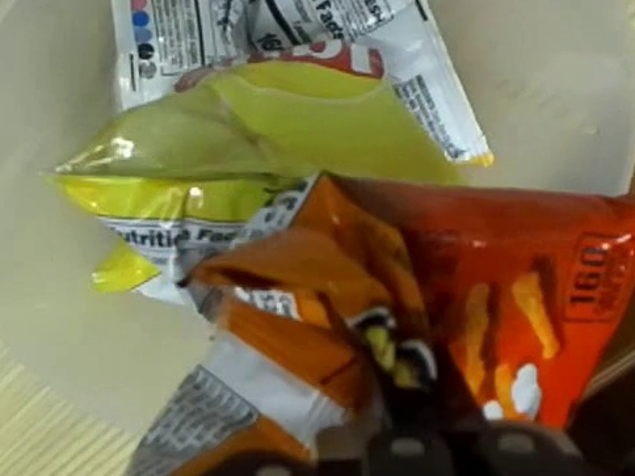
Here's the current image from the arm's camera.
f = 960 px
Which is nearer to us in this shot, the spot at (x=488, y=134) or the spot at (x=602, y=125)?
The spot at (x=602, y=125).

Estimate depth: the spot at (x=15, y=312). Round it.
0.29 m.

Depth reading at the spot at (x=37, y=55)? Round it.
0.28 m.

